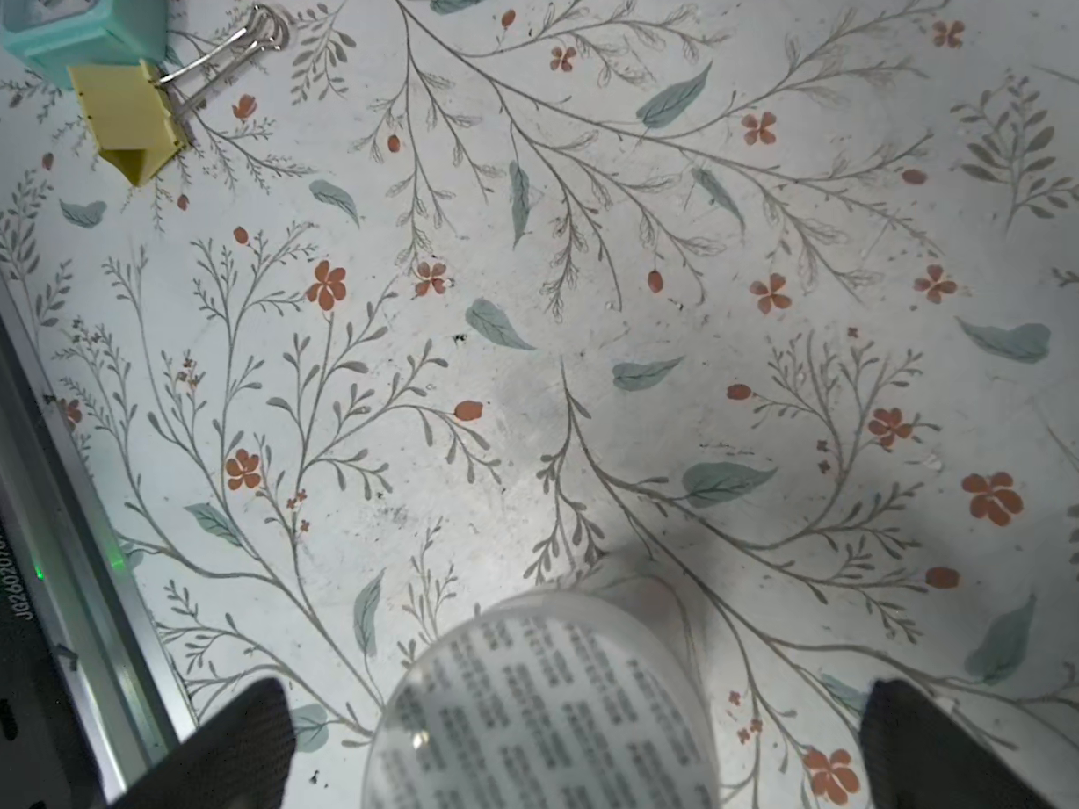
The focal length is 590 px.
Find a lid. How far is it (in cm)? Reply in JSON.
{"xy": [539, 793], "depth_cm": 8.6}
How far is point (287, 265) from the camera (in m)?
0.253
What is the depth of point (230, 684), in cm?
22.2
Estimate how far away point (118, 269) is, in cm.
26.9
